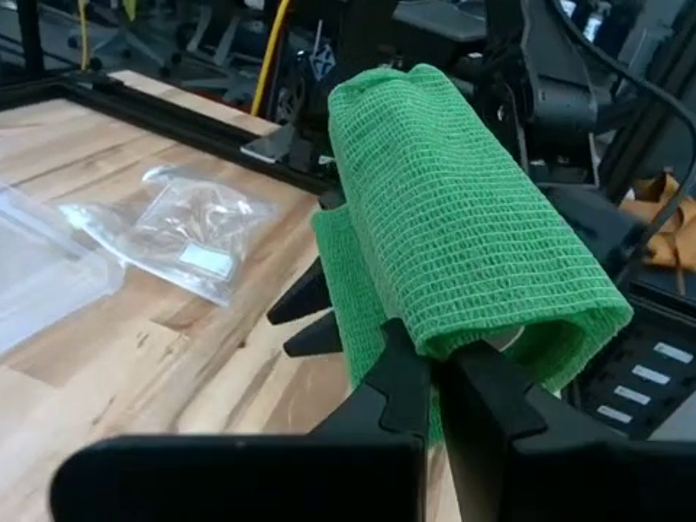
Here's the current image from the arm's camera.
distance from camera to point x=190, y=51?
1) 1963 mm 2) 2836 mm
Answer: 2)
I'd like to know the distance between the bandage at pixel x=461, y=218 and point x=332, y=173.
1) 558 mm 2) 880 mm
Answer: 1)
Camera-to-bandage at pixel x=461, y=218 range?
1) 381 mm 2) 732 mm 3) 103 mm 4) 199 mm
Answer: 3)
Which is closest to the camera between point x=399, y=235 and point x=244, y=47?
1) point x=399, y=235 2) point x=244, y=47
Answer: 1)
Which is more close to camera, point x=332, y=173 or point x=248, y=55?
1) point x=332, y=173 2) point x=248, y=55
Answer: 1)
Point x=244, y=47 and point x=190, y=51: distance?
1) 79 mm 2) 158 mm 3) 317 mm
Answer: 3)
What is the direct line distance between point x=247, y=218 and point x=399, y=235?
1) 773 mm 2) 396 mm
Answer: 2)
